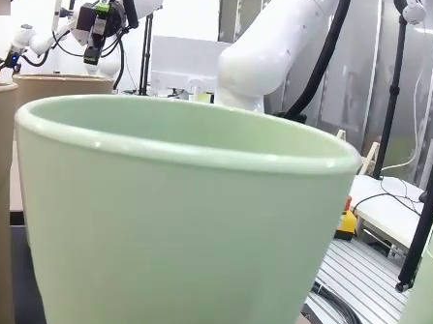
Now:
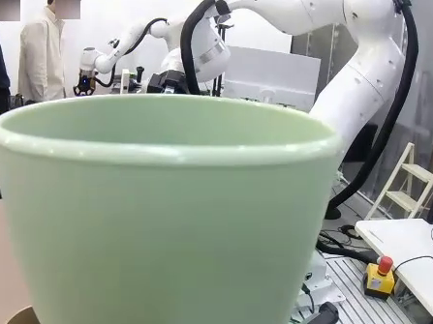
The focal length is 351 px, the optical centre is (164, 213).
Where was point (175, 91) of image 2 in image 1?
[111, 1]
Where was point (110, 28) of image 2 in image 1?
[37, 24]
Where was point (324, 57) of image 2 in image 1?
hidden
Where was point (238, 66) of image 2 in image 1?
[165, 55]
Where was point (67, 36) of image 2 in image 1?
out of view
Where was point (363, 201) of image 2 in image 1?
hidden
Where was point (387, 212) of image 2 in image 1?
hidden
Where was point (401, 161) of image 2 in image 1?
hidden
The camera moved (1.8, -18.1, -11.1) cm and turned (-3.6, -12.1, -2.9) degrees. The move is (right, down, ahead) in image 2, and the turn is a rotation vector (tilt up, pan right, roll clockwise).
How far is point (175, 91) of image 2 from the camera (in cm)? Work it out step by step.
Same point in image 1: (111, 1)
Lens distortion: too large to triangulate
Estimated depth ≈ 62.5 cm
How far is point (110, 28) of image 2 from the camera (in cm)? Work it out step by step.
Same point in image 1: (37, 24)
Lens distortion: too large to triangulate
Estimated depth ≈ 236.3 cm
